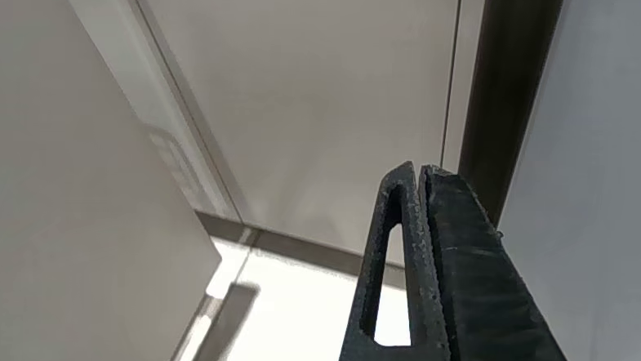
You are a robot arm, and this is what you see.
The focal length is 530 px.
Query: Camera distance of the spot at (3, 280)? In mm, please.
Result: From where the picture was taken, the spot at (3, 280) is about 464 mm away.
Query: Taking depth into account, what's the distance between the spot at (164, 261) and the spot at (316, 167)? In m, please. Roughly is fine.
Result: The distance of the spot at (164, 261) from the spot at (316, 167) is about 0.23 m.
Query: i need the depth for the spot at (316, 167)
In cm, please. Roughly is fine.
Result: In this image, the depth of the spot at (316, 167) is roughly 66 cm.
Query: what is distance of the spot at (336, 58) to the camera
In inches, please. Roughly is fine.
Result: The z-distance from the camera to the spot at (336, 58) is 20 in.
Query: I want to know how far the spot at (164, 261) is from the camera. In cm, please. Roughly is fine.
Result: The spot at (164, 261) is at a depth of 69 cm.
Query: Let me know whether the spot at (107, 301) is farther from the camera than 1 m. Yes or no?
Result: no
